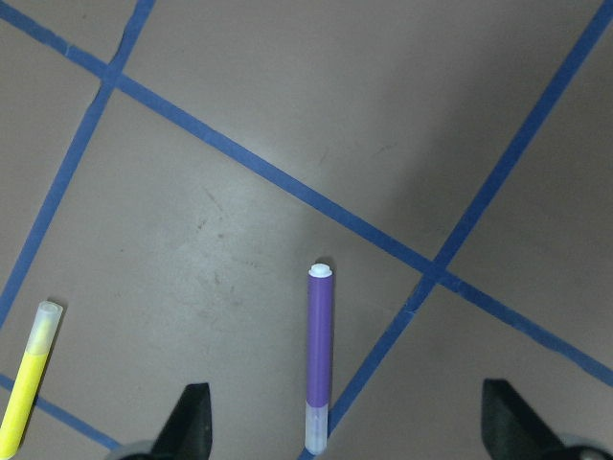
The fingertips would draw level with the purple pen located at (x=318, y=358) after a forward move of 13 centimeters.
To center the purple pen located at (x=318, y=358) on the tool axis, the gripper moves 1 centimeter to the left and 4 centimeters down.
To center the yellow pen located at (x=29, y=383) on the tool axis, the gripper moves 22 centimeters to the left and 7 centimeters down.
